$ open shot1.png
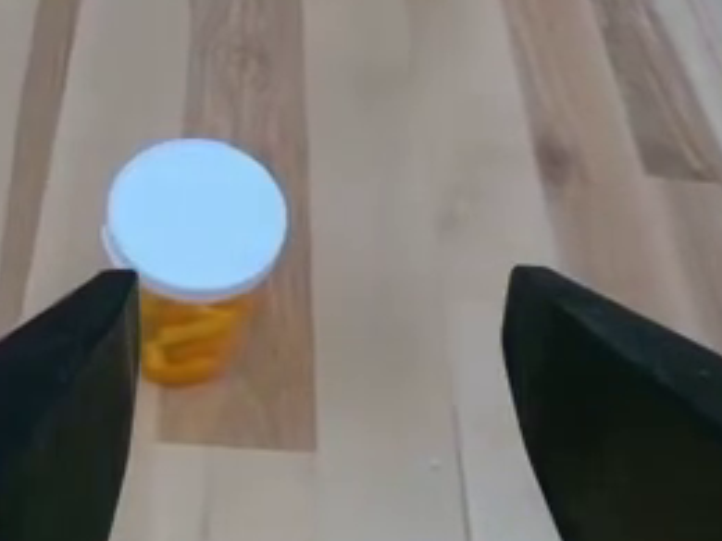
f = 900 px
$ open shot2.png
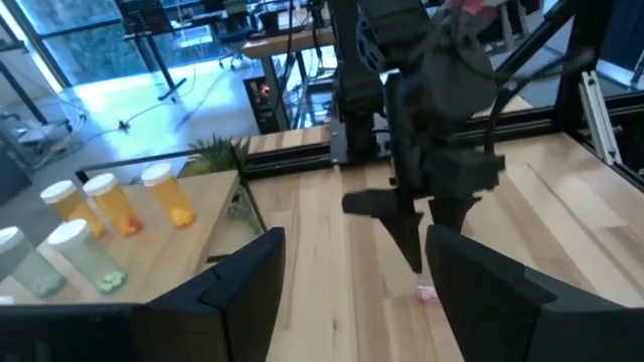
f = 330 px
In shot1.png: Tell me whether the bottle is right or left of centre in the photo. left
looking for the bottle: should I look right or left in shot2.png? left
